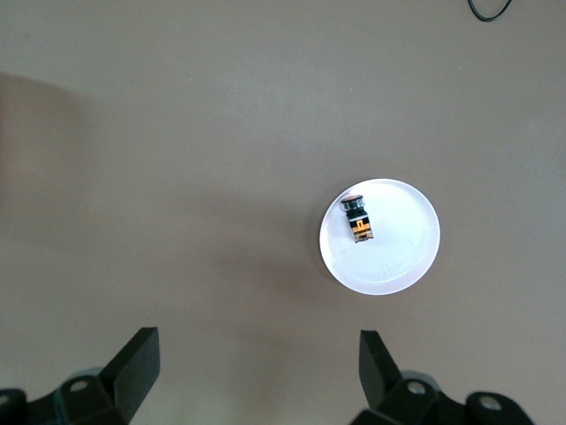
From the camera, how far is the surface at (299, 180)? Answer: That's 54.2 cm.
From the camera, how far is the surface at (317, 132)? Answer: That's 52.8 cm.
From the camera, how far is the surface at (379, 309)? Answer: That's 57.7 cm.
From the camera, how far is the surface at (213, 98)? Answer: That's 52.3 cm.
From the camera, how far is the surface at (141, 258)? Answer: That's 57.2 cm.
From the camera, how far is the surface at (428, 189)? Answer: That's 53.9 cm.
